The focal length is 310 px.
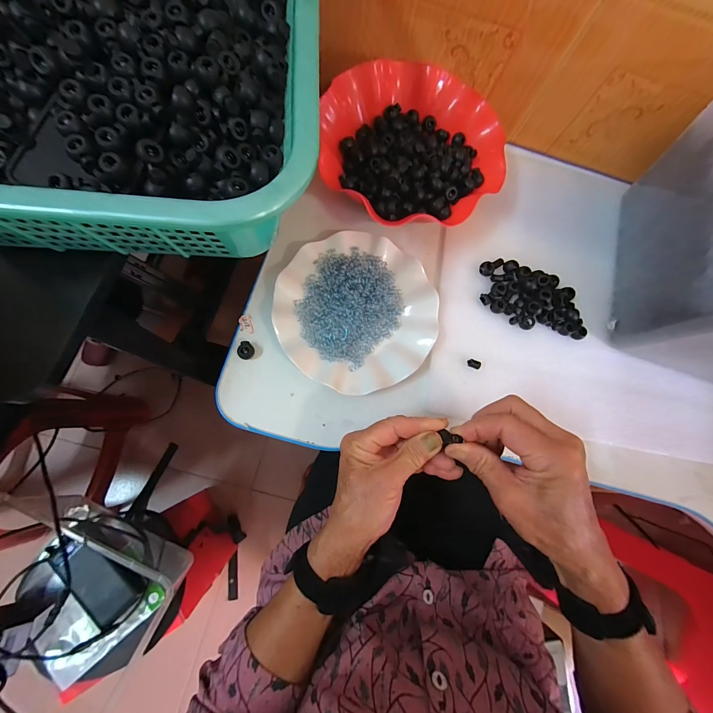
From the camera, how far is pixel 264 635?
26.8 cm

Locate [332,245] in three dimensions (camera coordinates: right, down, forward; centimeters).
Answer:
(-2.9, -13.1, 36.6)

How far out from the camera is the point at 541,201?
0.431 metres

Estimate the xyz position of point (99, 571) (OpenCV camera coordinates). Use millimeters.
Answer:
(-426, 357, 514)

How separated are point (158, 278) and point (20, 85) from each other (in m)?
0.219

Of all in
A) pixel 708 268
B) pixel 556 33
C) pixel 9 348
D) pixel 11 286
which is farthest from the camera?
pixel 9 348

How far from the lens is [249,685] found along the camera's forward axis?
9.97 inches

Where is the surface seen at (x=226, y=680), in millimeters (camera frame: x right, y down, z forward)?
(-109, 271, 258)

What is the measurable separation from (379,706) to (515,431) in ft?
0.770

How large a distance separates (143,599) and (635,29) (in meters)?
1.028

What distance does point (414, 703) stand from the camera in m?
0.240

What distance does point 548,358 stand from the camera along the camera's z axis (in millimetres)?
377

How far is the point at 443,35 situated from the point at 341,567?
57.4 centimetres

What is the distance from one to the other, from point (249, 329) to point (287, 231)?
0.133 m

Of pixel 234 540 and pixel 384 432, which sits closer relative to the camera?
pixel 384 432

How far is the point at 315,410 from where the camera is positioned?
0.339 metres

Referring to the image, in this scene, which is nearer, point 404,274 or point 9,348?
point 404,274

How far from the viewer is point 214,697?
255mm

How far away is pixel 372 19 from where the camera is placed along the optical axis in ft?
1.198

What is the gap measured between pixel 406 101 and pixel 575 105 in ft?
0.711

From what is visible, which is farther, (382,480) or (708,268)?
(708,268)

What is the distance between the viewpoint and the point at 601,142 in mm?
429

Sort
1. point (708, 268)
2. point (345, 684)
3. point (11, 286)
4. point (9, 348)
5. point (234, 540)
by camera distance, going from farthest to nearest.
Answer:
point (234, 540), point (9, 348), point (11, 286), point (708, 268), point (345, 684)
